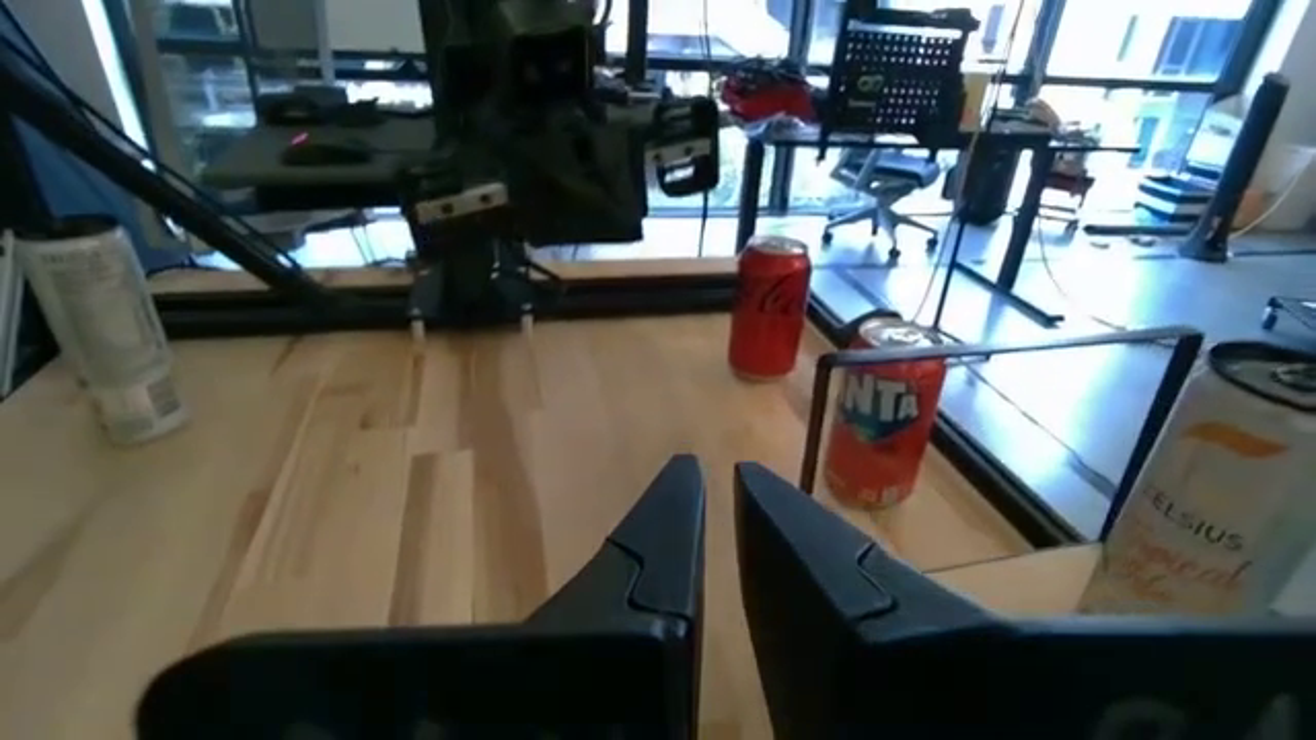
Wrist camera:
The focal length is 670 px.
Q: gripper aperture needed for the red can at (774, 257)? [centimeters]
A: 6.2
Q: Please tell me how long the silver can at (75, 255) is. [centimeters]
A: 15.6
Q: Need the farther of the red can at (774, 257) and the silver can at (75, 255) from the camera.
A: red can
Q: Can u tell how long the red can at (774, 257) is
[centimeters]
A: 12.8
